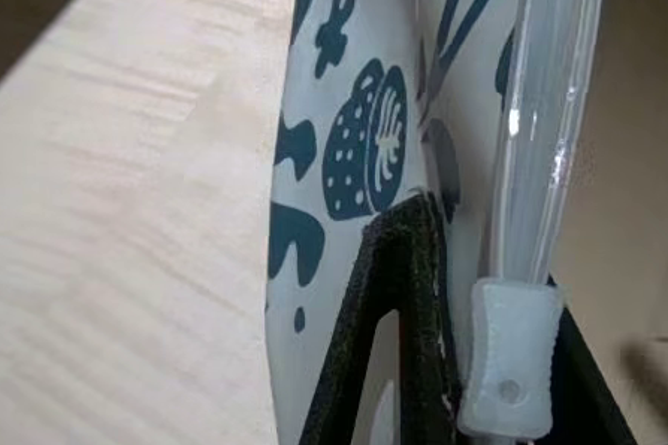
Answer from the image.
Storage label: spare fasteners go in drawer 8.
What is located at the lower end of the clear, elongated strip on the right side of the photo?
A whitish translucent plastic piece
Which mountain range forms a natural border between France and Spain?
The Pyrenees form a natural border between France and Spain.
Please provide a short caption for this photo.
Close-up of a gripper beside patterned material
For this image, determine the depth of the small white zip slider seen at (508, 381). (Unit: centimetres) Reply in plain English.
From where the picture was taken, the small white zip slider seen at (508, 381) is about 9.1 centimetres away.
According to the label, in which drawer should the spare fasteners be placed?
The spare fasteners should be placed in drawer 8.
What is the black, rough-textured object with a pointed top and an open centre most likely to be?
A gripper finger
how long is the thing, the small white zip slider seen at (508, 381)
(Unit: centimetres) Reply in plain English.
Along its longest axis, the small white zip slider seen at (508, 381) measures 1.5 centimetres.
